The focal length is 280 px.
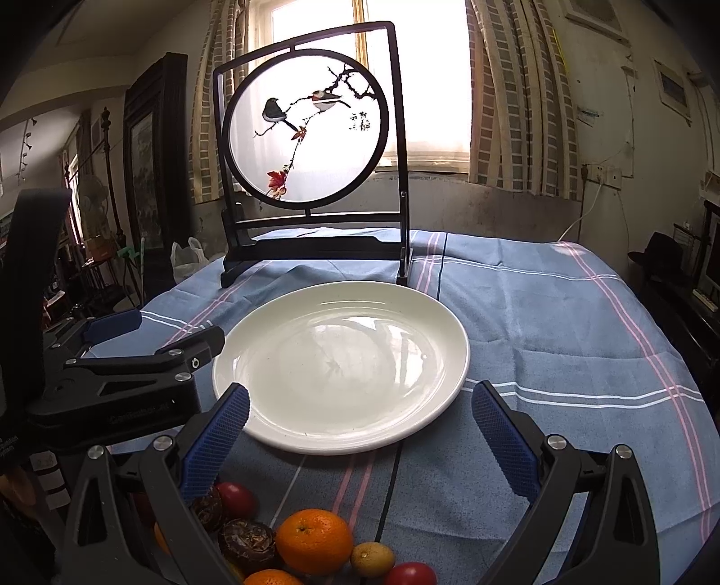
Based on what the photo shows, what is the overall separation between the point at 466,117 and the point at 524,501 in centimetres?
118.2

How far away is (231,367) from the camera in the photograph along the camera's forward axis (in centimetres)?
25.7

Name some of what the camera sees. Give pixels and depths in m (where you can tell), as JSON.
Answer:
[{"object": "empty white plate", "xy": [341, 363], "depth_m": 0.280}, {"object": "small yellow fruit", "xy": [372, 559]}, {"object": "round bird painting", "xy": [308, 135], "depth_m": 0.392}, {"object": "black cable", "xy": [391, 486]}]

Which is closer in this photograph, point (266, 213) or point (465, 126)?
point (465, 126)

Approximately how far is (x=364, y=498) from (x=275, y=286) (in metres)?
0.362

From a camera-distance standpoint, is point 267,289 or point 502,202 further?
point 502,202

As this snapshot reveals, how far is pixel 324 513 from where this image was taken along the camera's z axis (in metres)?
0.126

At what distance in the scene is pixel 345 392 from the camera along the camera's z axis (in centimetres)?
24.5

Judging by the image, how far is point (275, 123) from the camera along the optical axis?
38.4 cm

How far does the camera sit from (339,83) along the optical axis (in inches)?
13.38

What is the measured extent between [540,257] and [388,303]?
39.0cm

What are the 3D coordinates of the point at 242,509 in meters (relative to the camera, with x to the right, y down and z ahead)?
(-0.079, 0.134, 0.133)

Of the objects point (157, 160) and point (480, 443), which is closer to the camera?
point (480, 443)

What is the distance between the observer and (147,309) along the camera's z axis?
0.407m

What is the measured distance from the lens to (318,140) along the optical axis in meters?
0.396

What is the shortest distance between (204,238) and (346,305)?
146.3 centimetres

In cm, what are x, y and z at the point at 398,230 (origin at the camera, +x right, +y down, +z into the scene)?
(9.0, -18.6, 66.1)

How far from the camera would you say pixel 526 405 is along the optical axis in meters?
0.210
